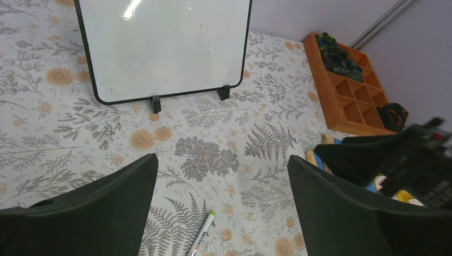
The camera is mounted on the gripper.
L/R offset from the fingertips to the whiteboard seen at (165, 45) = 10.5 cm left.
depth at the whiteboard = 39.5 cm.
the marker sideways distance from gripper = 4.3 cm left.
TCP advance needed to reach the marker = 1.7 cm.
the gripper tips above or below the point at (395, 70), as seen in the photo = Below.
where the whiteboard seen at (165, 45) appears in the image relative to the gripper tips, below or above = Above.
